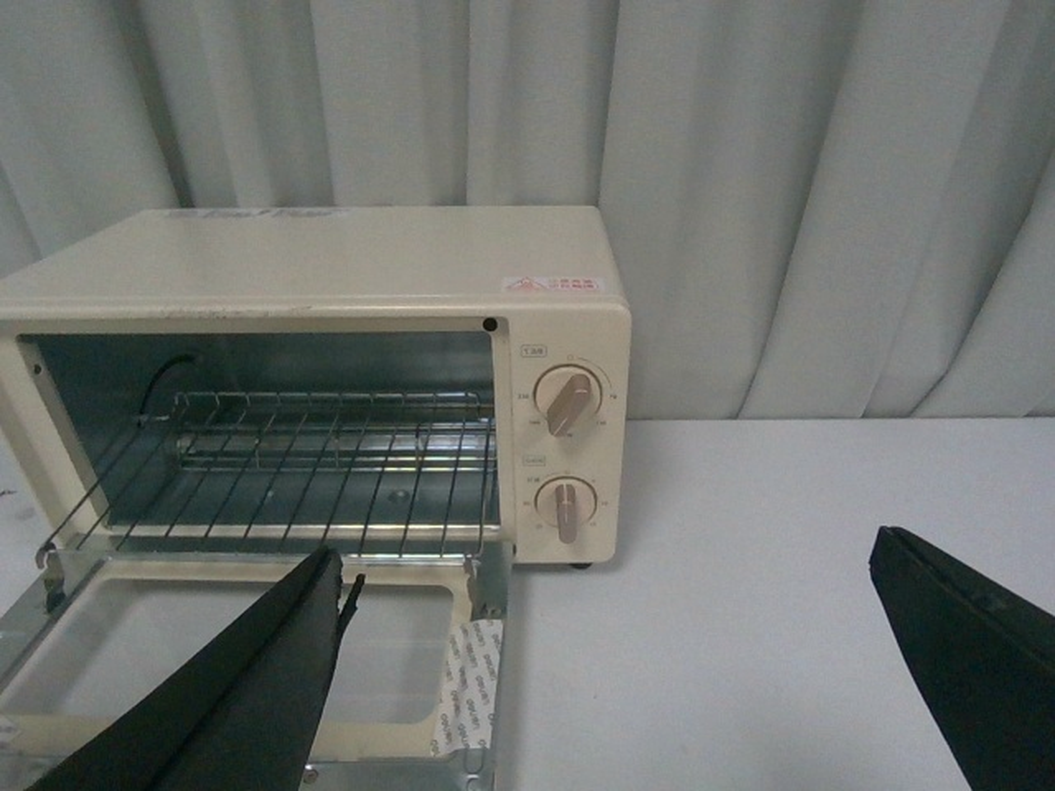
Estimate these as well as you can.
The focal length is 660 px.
1. Edge to edge, how wide is the round beige knob at 566,391?
Roughly 35mm.
2. In terms of distance to the camera, which is greater: the round beige knob at 566,391 or the oven?
The oven.
3. Calculate the distance from the oven at 243,388 to the round beige knob at 566,391.
Roughly 316mm.
